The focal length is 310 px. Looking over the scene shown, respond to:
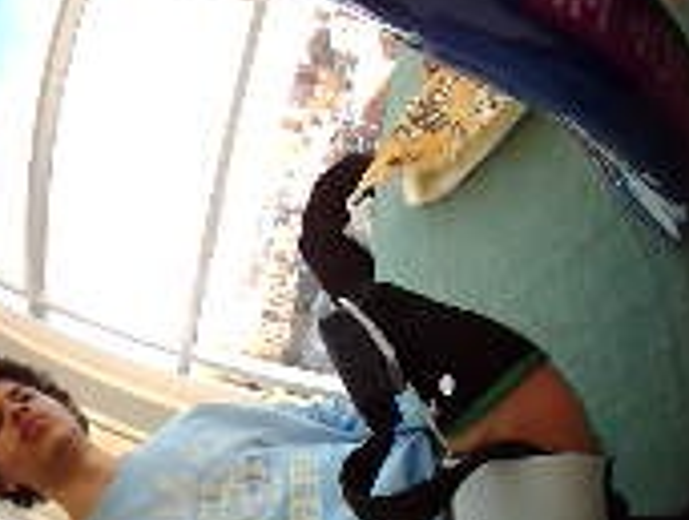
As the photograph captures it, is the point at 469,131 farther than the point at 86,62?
No

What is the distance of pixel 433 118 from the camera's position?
0.343 meters

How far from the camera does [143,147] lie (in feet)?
5.319

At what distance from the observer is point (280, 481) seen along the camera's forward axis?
38.7cm

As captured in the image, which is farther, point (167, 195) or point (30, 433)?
point (167, 195)

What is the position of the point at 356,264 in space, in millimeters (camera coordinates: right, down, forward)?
(37, 12, 945)

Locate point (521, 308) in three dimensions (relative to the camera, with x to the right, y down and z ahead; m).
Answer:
(0.139, 0.038, 0.236)

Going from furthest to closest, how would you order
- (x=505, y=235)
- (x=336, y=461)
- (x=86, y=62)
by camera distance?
(x=86, y=62)
(x=336, y=461)
(x=505, y=235)

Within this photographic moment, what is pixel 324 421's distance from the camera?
542 millimetres

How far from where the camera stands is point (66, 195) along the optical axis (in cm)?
159.6

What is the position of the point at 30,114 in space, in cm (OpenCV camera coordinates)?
(-210.7, -102.1, 128.2)

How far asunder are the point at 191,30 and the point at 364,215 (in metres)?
1.653

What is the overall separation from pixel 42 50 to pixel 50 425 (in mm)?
2419

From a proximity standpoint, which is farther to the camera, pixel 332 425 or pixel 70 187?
pixel 70 187

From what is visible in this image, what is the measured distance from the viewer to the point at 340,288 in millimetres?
922

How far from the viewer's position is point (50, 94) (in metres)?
1.247

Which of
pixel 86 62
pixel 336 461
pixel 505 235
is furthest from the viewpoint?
pixel 86 62

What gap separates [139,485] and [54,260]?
2.349 meters

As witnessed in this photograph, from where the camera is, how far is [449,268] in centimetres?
35.2

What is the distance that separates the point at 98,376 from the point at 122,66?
76.13 inches

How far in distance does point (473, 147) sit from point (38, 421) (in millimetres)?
772

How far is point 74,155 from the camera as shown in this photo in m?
1.522

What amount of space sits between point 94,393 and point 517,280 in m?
1.917
